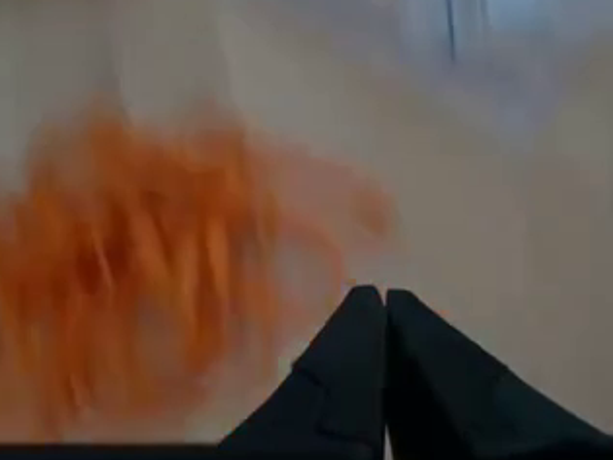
(1) i need the depth for pixel (520, 106)
A rough figure will do.
Solution: ~0.23 m
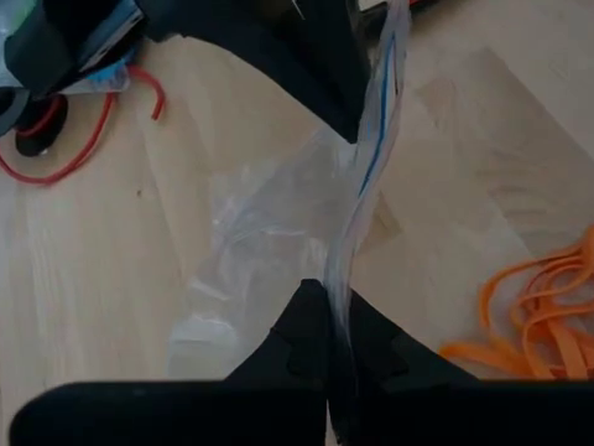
(2) i need the depth for pixel (11, 24)
A rough figure will do.
Solution: ~0.32 m
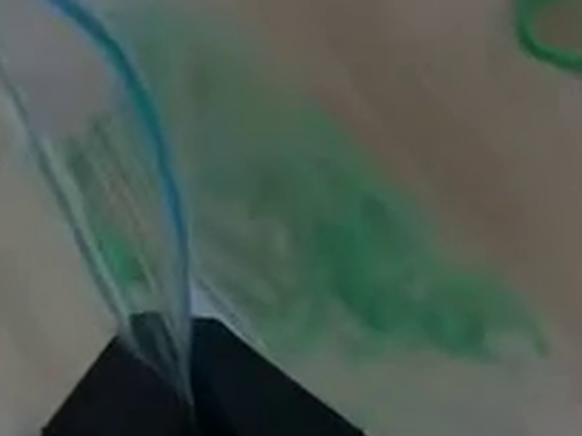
(3) i need the depth for pixel (229, 215)
A rough figure will do.
Solution: ~0.27 m
